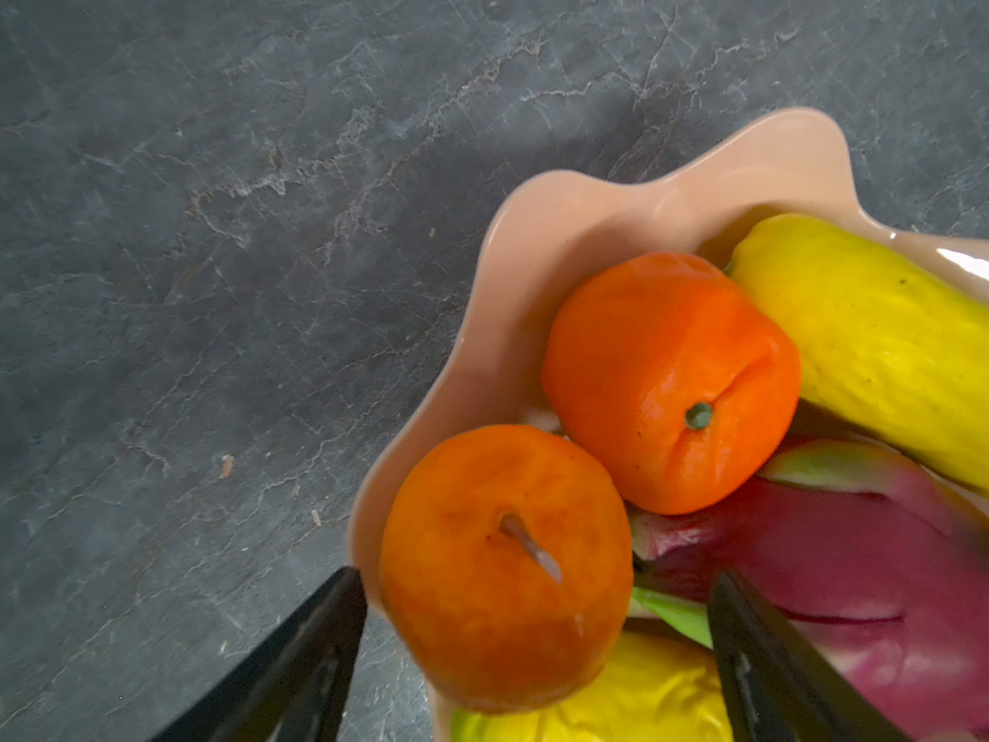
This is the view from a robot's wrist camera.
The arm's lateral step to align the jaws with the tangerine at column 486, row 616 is 0.008 m to the left.
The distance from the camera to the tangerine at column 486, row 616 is 0.081 m.
